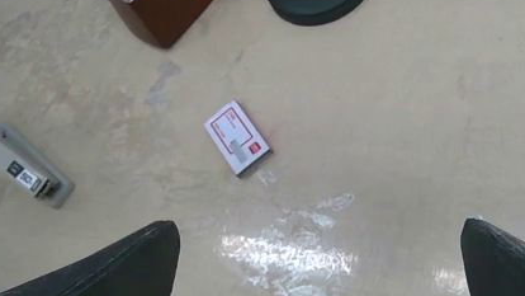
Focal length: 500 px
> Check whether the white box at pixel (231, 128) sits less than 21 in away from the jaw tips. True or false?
true
